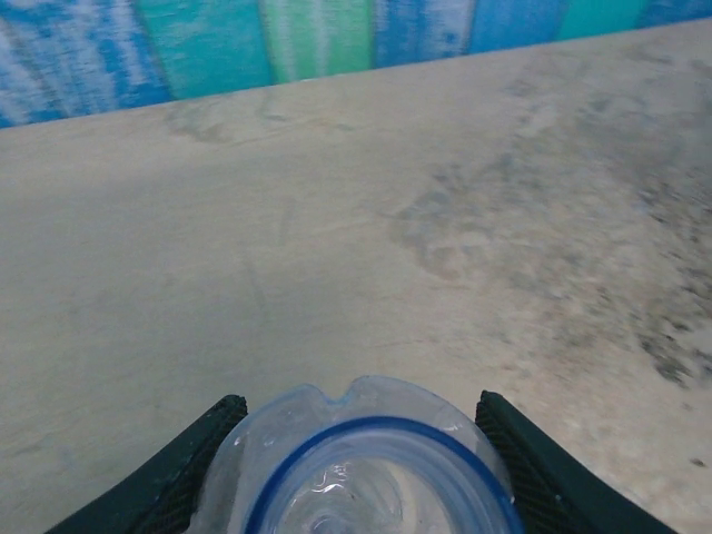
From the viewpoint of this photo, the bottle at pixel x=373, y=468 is 8.7 cm away.
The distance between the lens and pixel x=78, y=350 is 24.8 cm.
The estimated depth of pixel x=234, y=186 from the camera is 31.9 cm.
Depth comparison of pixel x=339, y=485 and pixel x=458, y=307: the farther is pixel x=458, y=307.
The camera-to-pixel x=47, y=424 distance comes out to 22.5 cm.
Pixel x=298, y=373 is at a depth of 23.9 cm.
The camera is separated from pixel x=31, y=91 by 36.2 cm.
